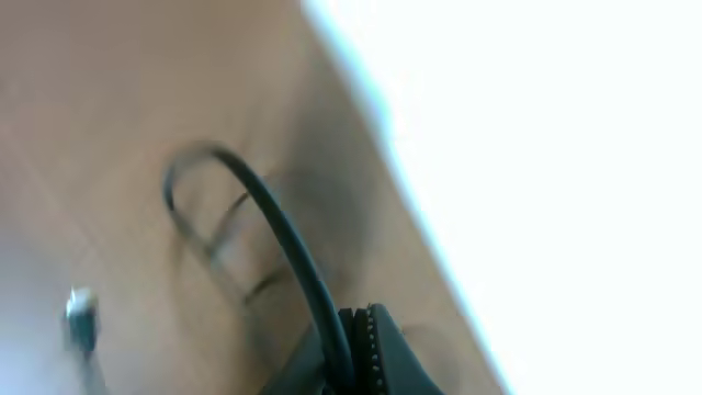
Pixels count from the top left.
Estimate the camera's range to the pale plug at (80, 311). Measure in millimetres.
Its depth is about 271 millimetres.
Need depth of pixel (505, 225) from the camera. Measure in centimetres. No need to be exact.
40 centimetres, roughly.
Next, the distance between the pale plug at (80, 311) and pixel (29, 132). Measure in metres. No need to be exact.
They're about 0.14 metres apart.
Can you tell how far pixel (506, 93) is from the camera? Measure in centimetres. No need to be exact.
Looks like 34 centimetres.
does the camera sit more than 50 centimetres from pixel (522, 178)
No
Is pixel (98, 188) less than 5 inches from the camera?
No
